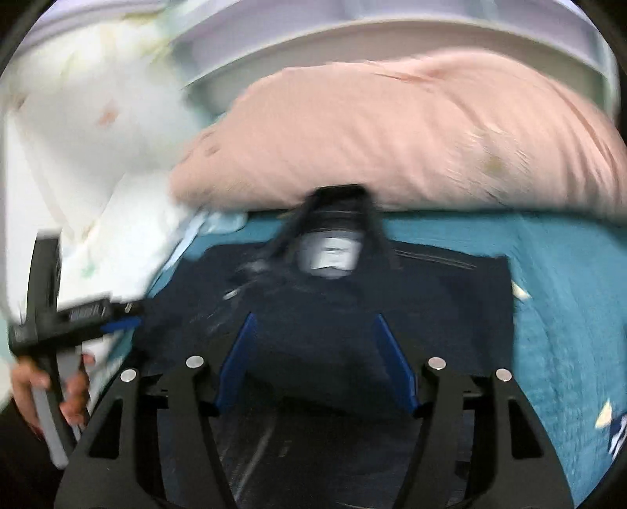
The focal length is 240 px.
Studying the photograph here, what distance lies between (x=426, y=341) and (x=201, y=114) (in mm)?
1204

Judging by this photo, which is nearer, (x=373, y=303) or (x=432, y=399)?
(x=432, y=399)

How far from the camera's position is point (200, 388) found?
0.211 feet

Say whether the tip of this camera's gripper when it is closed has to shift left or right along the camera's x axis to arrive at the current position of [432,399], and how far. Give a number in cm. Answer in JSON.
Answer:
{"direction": "right", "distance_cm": 3.7}

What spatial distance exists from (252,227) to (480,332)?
436 millimetres

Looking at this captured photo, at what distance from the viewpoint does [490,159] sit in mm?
265

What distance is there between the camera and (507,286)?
0.207 metres

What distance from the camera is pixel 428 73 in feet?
1.041

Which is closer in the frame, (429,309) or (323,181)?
(429,309)

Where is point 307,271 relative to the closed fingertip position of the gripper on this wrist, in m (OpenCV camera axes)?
(-0.011, -0.016, 0.191)

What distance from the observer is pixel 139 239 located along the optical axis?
0.434 m

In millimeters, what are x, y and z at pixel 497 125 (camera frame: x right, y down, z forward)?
(271, -194, 239)

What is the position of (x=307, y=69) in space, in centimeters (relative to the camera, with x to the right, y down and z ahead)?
(-2.0, -48.9, 49.3)

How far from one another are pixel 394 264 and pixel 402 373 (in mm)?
239

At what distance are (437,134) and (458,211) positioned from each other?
0.141 m

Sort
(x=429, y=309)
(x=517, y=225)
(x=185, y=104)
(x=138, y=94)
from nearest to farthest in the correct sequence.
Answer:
(x=429, y=309)
(x=517, y=225)
(x=138, y=94)
(x=185, y=104)

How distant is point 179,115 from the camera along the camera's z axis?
801mm

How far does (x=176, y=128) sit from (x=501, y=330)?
1.172 m

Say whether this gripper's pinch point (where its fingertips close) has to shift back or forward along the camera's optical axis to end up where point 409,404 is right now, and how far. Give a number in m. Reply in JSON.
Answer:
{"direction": "back", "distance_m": 0.064}

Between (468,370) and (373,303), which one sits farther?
(373,303)

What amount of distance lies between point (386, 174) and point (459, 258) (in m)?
0.163

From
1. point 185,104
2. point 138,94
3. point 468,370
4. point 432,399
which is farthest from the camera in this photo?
point 185,104

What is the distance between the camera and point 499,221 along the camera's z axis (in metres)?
0.320

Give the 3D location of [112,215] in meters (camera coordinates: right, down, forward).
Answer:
(-0.587, -0.117, 0.509)

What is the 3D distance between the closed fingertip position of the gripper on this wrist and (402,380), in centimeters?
6.3

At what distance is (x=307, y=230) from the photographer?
1.253 ft

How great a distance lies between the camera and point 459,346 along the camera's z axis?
0.656ft
